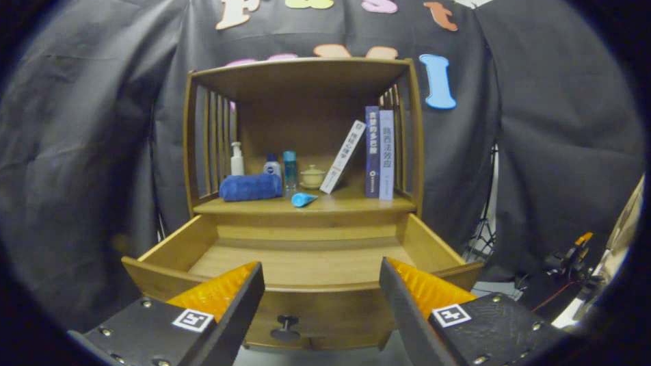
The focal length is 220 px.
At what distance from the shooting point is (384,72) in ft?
1.696

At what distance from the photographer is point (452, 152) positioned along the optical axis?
852 millimetres

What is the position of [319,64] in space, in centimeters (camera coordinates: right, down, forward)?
(-1.3, -32.6, 46.9)

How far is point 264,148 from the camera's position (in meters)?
0.811

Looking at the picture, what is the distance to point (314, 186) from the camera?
28.38 inches

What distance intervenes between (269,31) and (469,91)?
0.980 metres

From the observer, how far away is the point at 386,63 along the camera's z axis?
1.488ft

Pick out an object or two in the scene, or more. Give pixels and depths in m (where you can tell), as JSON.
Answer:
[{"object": "countertop", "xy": [360, 204], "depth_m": 0.534}, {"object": "thin white book", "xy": [343, 156], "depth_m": 0.636}, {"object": "small dark round knob", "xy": [285, 327]}, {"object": "wooden cabinet", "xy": [304, 128], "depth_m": 0.800}, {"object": "small lidded ceramic cup", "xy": [312, 176], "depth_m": 0.715}, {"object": "white pump bottle", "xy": [236, 159], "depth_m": 0.718}]

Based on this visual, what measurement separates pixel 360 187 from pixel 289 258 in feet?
1.237

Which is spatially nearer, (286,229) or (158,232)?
(286,229)

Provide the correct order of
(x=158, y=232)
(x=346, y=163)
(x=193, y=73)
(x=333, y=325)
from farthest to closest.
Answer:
(x=158, y=232) > (x=346, y=163) > (x=193, y=73) > (x=333, y=325)

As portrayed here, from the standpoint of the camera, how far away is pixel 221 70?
0.445 m

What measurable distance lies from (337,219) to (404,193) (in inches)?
7.54

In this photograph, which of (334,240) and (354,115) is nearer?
(334,240)

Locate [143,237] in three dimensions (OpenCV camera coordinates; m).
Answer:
(-0.728, 0.257, 0.647)

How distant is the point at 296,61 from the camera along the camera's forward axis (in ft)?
1.466

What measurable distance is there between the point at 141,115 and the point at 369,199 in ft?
3.062

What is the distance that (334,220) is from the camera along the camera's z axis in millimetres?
568
